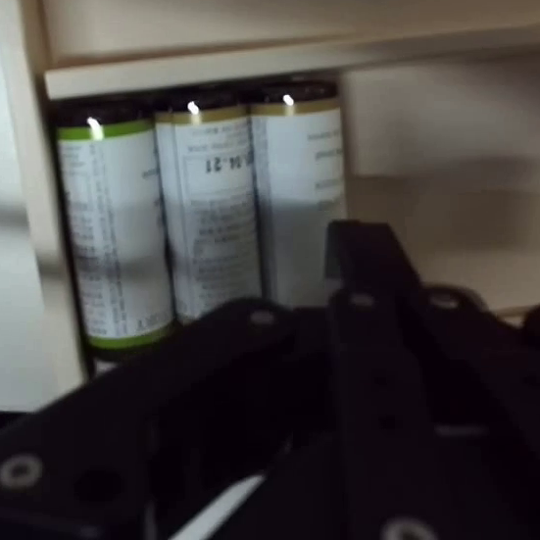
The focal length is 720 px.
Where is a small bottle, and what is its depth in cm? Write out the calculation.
Position in the image: (106, 134)
Edges: (69, 236), (162, 225)
Apparent span = sqrt((162 - 69)**2 + (236 - 225)**2) = 94 px
True span ~ 2.3 cm
Distance = focal length * true span / apparent span = 720 * 2.3 / 94 = 17.6 cm
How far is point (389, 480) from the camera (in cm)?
7.6
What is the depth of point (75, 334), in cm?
17.9
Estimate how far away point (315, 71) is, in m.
0.177
